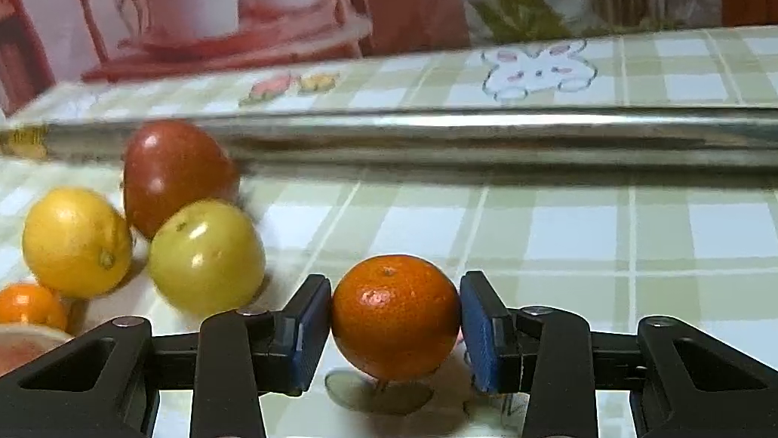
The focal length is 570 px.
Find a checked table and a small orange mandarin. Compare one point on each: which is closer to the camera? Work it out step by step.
Checked table: at (723, 267), depth ≈ 17.7 cm
Small orange mandarin: at (395, 328), depth ≈ 12.9 cm
Depths: 12.9 < 17.7
Closer to the camera: small orange mandarin
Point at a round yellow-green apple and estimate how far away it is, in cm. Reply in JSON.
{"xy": [207, 257], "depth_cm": 20.0}
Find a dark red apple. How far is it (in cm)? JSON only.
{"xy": [176, 174], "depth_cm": 24.1}
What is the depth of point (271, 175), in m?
0.307
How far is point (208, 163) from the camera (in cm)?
25.2
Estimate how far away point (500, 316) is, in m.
0.109
